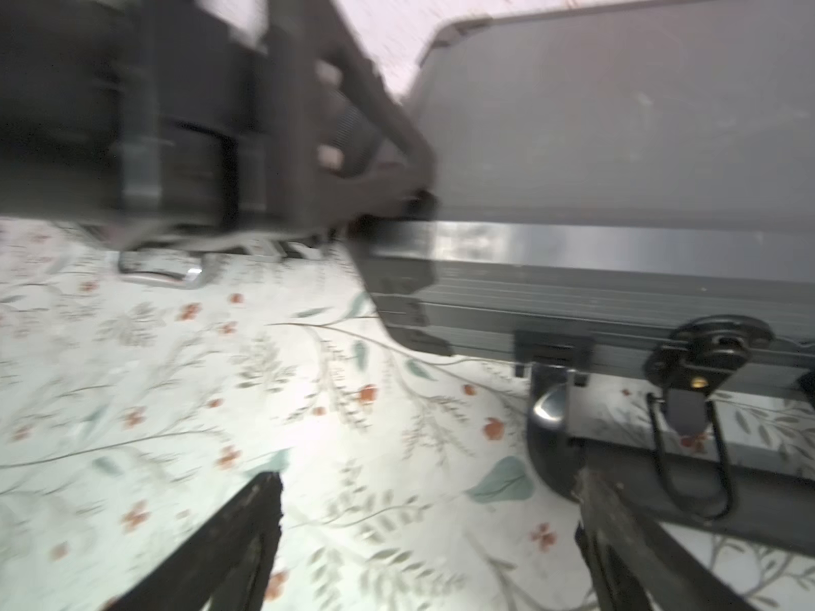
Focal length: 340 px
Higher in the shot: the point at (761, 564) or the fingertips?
The fingertips.
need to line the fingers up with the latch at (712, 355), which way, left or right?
Right.
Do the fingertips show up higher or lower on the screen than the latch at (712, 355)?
Lower.
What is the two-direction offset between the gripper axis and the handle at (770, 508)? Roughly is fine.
13 cm right; 4 cm down.
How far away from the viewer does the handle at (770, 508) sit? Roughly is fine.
13 cm.
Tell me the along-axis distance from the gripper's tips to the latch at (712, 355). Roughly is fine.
5 cm.
